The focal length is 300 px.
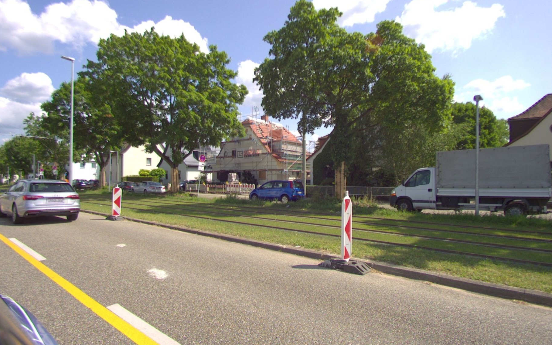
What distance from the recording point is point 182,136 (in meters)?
24.0

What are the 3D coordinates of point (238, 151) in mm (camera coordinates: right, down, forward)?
(-4974, -2678, 40249)

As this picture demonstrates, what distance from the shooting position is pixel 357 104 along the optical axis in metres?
15.0

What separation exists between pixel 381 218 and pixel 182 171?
4317 cm

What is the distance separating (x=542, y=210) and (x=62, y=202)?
16.4m

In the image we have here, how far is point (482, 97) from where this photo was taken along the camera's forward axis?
11589mm

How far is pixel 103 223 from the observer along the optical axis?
10.2 meters

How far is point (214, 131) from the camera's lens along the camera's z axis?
3180cm

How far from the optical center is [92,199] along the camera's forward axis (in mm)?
9591

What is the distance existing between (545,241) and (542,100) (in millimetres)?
23294

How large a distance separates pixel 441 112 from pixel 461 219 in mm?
4917

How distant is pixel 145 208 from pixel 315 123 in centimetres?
1097

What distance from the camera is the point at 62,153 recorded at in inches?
1984

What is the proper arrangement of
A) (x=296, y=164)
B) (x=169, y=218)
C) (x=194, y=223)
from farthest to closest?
(x=296, y=164) > (x=169, y=218) > (x=194, y=223)

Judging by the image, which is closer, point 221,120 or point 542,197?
point 542,197

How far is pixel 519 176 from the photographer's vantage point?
1162cm

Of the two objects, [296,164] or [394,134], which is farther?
[296,164]

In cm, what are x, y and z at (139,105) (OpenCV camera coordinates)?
(-1131, -542, 2484)

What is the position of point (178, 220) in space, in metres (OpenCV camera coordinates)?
(-3.63, 1.73, 11.17)

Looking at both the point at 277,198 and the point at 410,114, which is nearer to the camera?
the point at 410,114

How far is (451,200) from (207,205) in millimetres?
13198

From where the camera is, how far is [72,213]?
8.86 m

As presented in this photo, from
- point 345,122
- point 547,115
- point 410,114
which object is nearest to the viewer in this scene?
point 410,114
